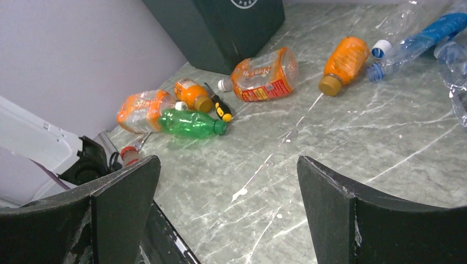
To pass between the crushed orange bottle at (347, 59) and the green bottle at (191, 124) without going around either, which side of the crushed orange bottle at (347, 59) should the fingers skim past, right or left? left
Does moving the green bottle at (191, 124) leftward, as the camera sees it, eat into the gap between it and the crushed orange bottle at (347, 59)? no
